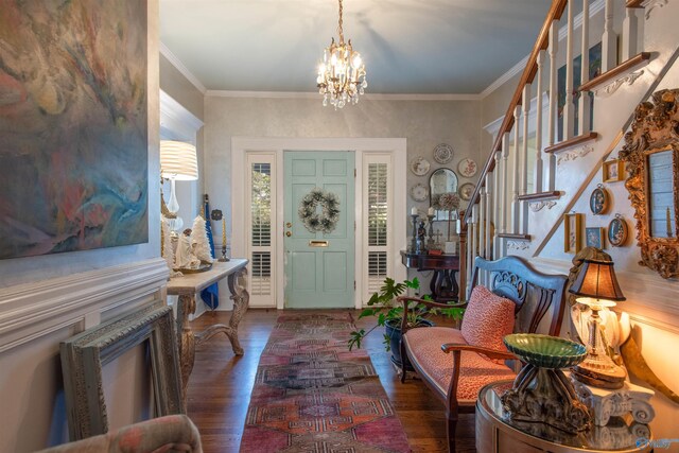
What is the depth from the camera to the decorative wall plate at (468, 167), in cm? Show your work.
Opposite edges: (457, 167), (477, 167)
Actual size across the line of sight ≈ 26.8 cm
Apparent size = 477 − 457 = 20 px
Focal length ≈ 370 px
Distance = focal length × actual size ÷ apparent size = 370 × 26.8 ÷ 20 = 495.8 cm
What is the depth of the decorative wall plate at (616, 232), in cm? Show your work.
Opposite edges: (619, 215), (617, 246)
Actual size across the line of sight ≈ 13.0 cm
Apparent size = √((619 − 617)² + (246 − 215)²) = 31 px
Distance = focal length × actual size ÷ apparent size = 370 × 13.0 ÷ 31 = 155.2 cm
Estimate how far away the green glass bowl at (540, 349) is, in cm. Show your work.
Opposite edges: (503, 340), (587, 355)
Actual size across the line of sight ≈ 30.1 cm
Apparent size = √((587 − 503)² + (355 − 340)²) = 85 px
Distance = focal length × actual size ÷ apparent size = 370 × 30.1 ÷ 85 = 131.0 cm
